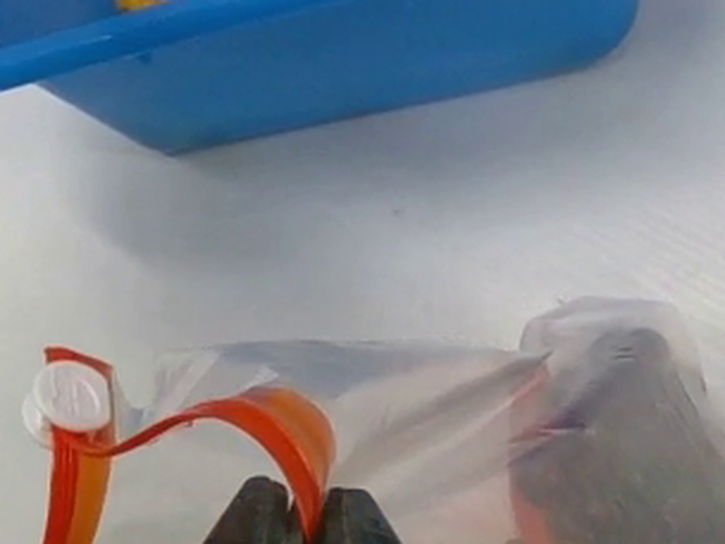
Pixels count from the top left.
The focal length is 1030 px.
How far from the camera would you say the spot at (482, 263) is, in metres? 0.444 metres
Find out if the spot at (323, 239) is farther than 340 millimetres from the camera yes
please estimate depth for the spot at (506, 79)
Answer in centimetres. 46.5 centimetres
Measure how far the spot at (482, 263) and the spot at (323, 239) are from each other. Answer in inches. 3.1 inches
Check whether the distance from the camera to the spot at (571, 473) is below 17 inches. yes
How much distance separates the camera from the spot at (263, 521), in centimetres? 11.8 centimetres
